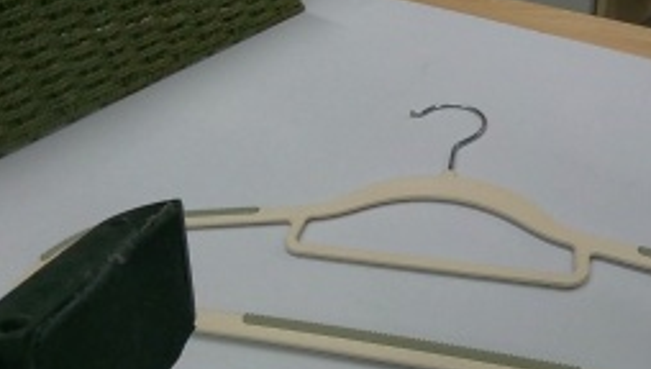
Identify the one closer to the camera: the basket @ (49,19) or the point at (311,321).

the point at (311,321)

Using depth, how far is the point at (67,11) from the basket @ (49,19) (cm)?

1.3 cm

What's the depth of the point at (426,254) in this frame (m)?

0.275 m

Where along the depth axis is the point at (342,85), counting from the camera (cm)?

42.4 cm

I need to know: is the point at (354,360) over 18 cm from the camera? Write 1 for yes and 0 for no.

1

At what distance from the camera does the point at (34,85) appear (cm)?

41.3 cm

